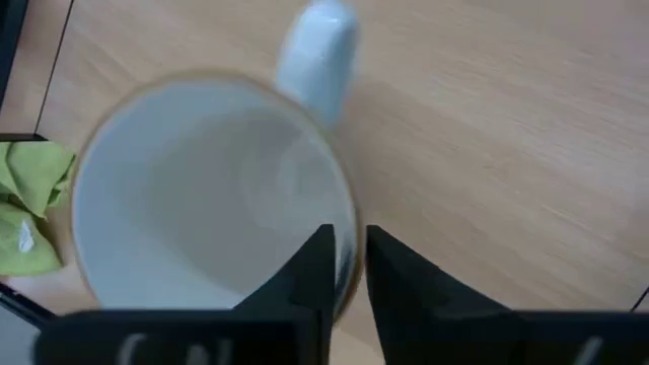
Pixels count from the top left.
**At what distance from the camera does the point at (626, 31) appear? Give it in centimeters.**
16.8 centimeters from the camera.

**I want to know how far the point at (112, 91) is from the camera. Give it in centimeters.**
I'd estimate 22.2 centimeters.

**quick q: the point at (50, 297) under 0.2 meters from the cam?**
nope

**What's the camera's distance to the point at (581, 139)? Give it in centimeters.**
About 17.9 centimeters.

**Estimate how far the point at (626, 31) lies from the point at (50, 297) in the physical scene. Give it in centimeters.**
They're about 63.8 centimeters apart.

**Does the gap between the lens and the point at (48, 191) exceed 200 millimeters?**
yep

